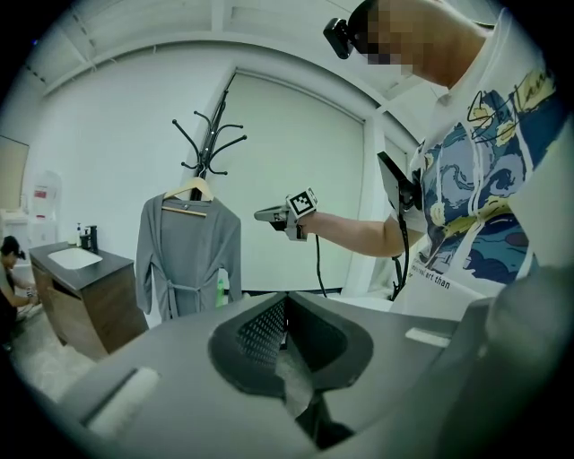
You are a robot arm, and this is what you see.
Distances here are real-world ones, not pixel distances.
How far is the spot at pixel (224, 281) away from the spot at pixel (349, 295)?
1.19m
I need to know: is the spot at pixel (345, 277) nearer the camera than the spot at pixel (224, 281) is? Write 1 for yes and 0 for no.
0
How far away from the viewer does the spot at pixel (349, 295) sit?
1.24m
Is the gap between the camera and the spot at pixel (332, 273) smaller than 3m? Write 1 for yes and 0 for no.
1
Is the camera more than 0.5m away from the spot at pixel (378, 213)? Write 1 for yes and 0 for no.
1
